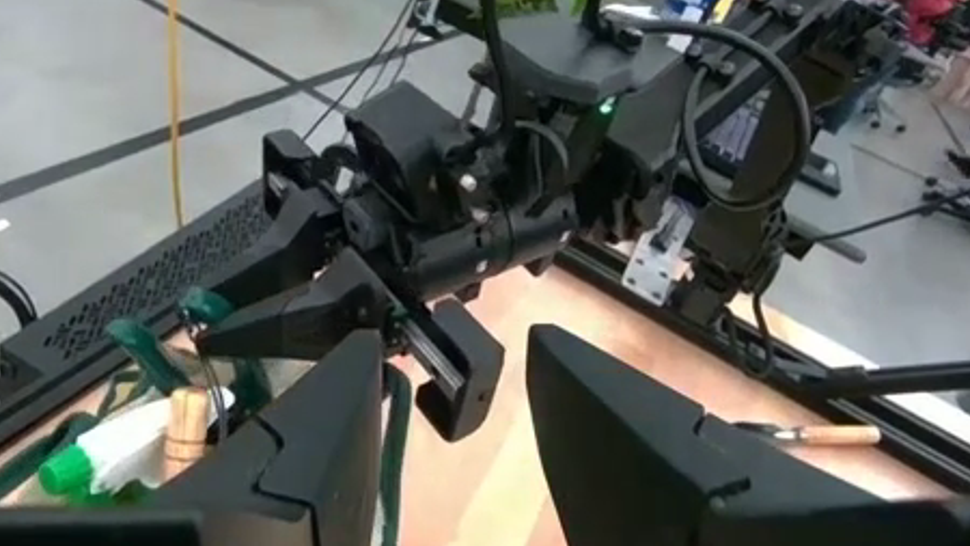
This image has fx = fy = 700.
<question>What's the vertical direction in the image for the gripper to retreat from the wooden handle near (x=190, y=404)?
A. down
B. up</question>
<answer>B. up</answer>
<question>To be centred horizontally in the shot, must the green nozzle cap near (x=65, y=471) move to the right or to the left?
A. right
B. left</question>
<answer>A. right</answer>
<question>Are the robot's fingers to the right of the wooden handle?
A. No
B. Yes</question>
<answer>B. Yes</answer>
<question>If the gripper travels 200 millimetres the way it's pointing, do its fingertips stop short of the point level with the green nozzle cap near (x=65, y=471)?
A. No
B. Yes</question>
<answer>A. No</answer>
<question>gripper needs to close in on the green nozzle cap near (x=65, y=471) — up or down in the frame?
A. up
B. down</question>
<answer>B. down</answer>
